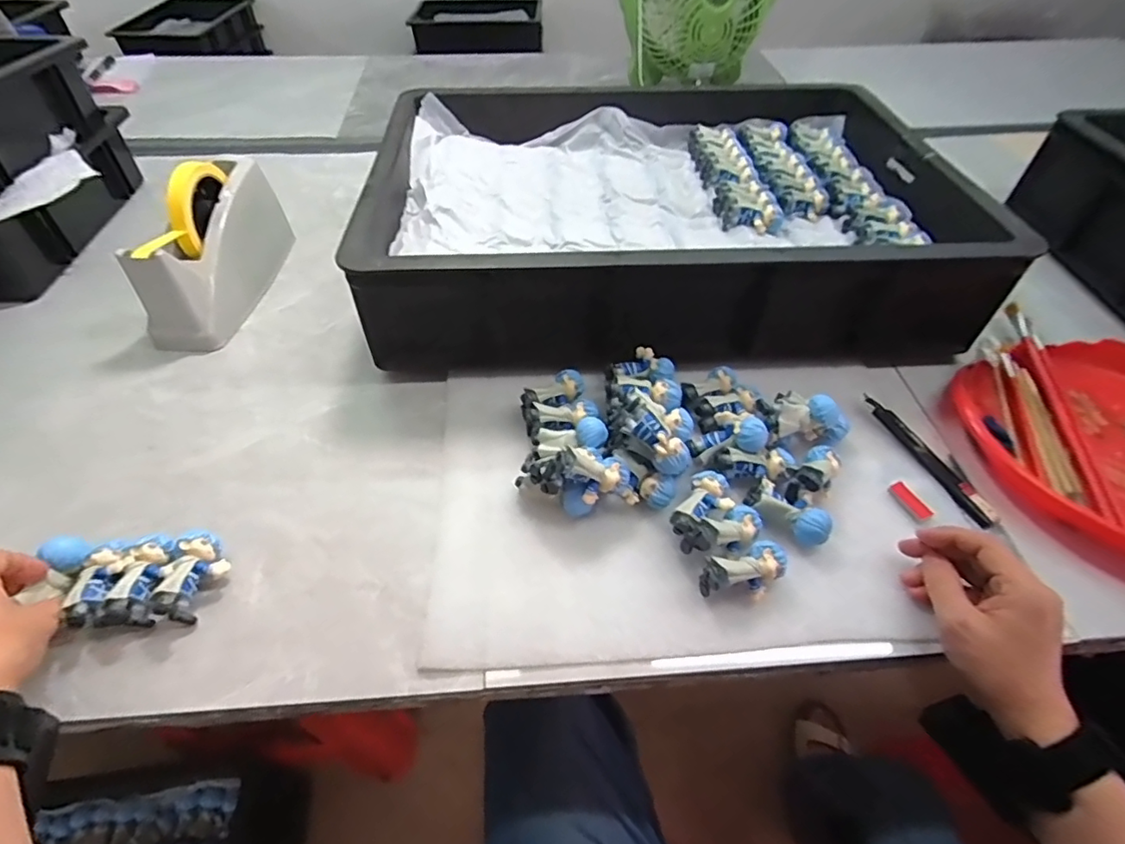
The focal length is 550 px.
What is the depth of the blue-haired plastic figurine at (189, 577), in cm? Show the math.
Edges: (212, 533), (174, 621)
Real size ≈ 6.6 cm
Size in the image = sqrt((212 - 174)^2 + (621 - 533)^2) = 96 px
Distance = focal length * real size / size in the image = 550 * 6.6 / 96 = 37.8 cm
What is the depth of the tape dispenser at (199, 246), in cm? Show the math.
Edges: (262, 170), (150, 336)
Real size ≈ 20.9 cm
Size in the image = sqrt((262 - 150)^2 + (336 - 170)^2) = 200 px
Distance = focal length * real size / size in the image = 550 * 20.9 / 200 = 57.5 cm
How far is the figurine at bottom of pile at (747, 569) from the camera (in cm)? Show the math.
Edges: (702, 569), (785, 569)
Real size ≈ 5.8 cm
Size in the image = 785 - 702 = 83 px
Distance = focal length * real size / size in the image = 550 * 5.8 / 83 = 38.4 cm
